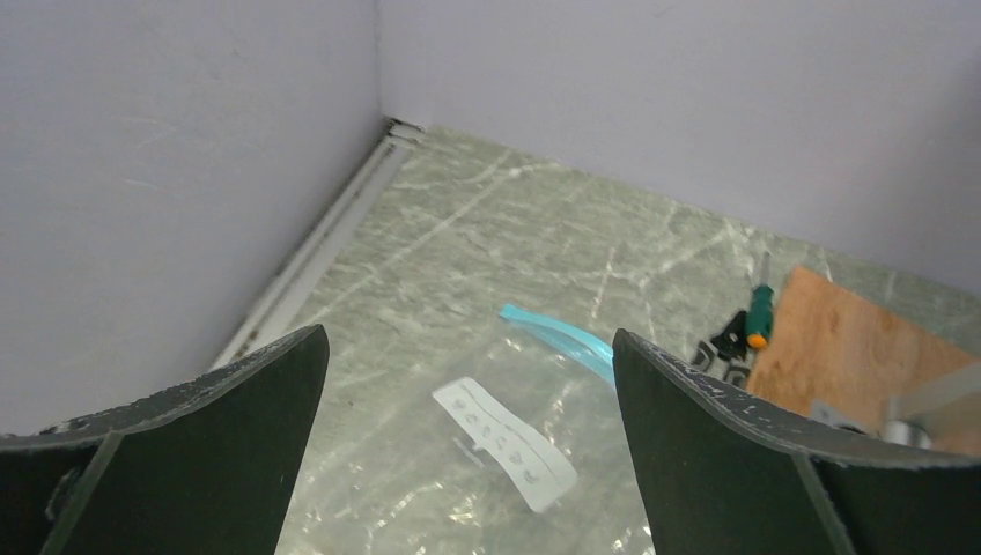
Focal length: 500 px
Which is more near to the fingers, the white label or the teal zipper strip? white label
